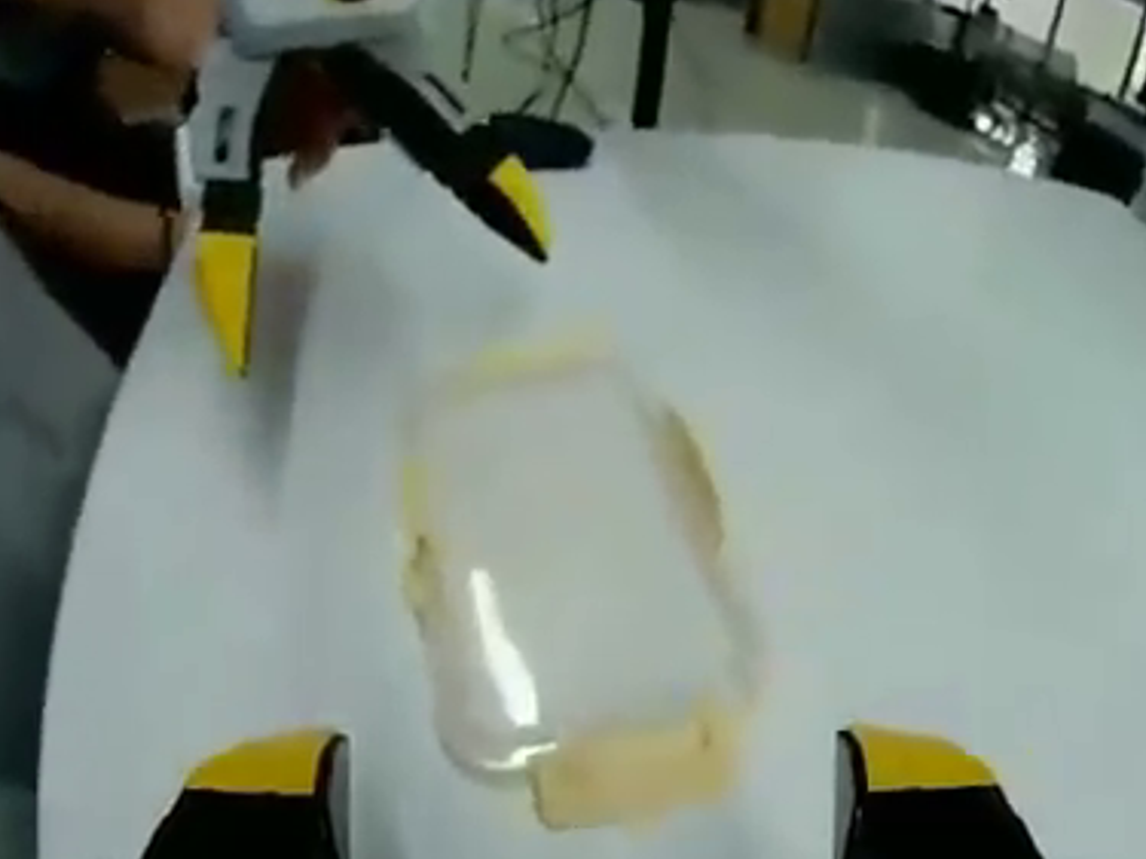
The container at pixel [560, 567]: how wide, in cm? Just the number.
11.4

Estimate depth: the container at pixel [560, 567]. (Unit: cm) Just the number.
22.6

